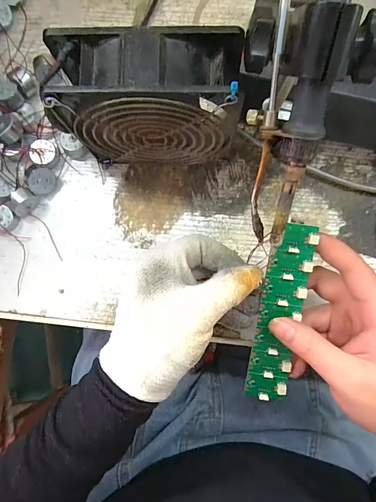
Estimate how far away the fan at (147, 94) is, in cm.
24.3
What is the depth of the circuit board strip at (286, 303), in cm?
24.1
